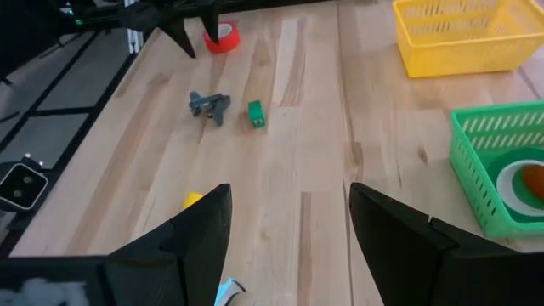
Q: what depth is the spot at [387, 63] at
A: Approximately 15.3 inches
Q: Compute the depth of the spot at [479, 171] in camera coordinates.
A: Approximately 8.3 inches
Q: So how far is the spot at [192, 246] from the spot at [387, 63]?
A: Approximately 15.7 inches
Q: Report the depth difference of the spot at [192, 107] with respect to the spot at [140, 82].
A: Approximately -3.7 inches
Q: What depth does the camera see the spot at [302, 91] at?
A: Approximately 15.1 inches
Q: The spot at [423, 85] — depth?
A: Approximately 13.8 inches
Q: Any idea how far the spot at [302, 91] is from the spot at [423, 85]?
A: Approximately 6.1 inches
